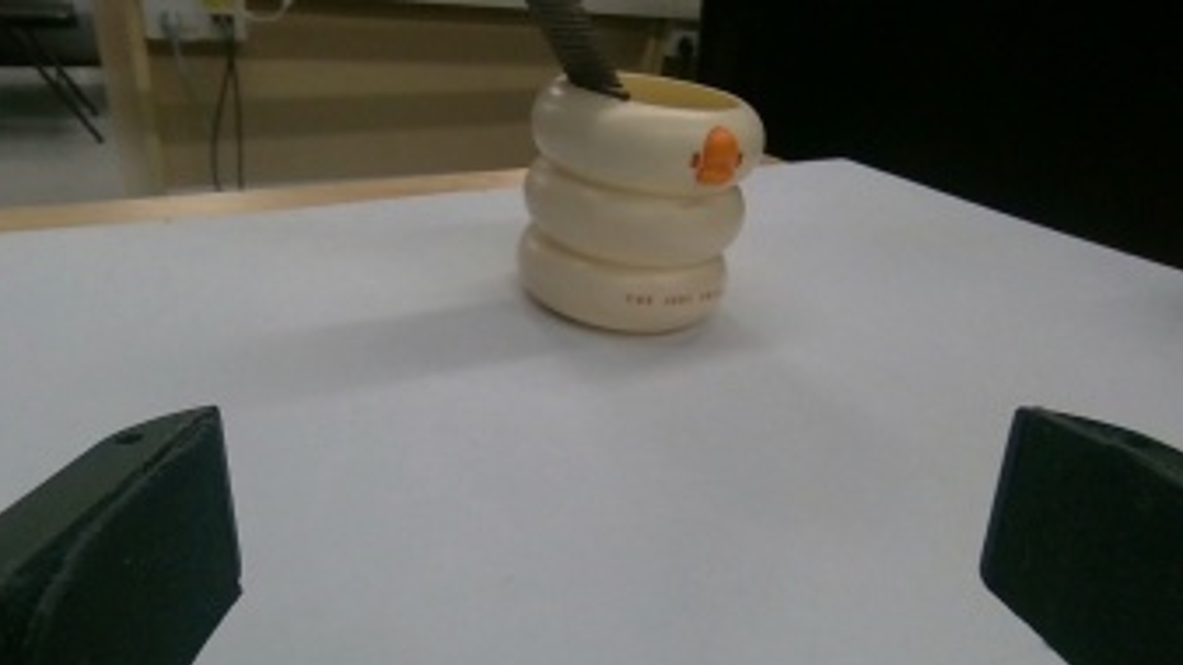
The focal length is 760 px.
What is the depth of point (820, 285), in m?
0.440
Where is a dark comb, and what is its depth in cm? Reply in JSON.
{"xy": [575, 43], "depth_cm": 30.3}
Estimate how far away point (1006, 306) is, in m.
0.444
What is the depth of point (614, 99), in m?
0.308
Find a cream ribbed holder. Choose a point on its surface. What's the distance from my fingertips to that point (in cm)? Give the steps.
Where the fingertips would meet: at (595, 433), depth ≈ 11.2 cm
Cream ribbed holder: at (642, 208), depth ≈ 31.9 cm
Forward = object depth - fingertip depth = 31.9 - 11.2 = 20.7 cm
Right of the fingertips ≈ 3.8 cm
Down from the fingertips ≈ -9.1 cm
Straight-line distance = √(forward² + right² + down²) = √(20.7² + 3.8² + (-9.1)²) = 22.9 cm
